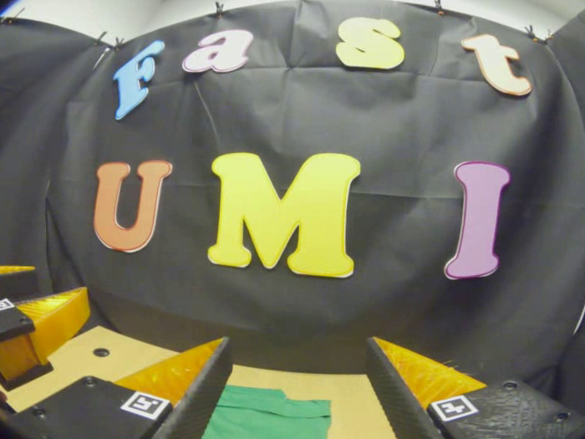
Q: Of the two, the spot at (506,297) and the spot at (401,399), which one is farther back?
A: spot at (506,297)
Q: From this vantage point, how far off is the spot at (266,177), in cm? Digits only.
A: 62.2
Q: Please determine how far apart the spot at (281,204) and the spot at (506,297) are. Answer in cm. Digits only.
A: 64.0
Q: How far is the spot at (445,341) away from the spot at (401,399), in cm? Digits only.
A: 67.3
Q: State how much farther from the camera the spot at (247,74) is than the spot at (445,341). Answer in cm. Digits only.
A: 9.7
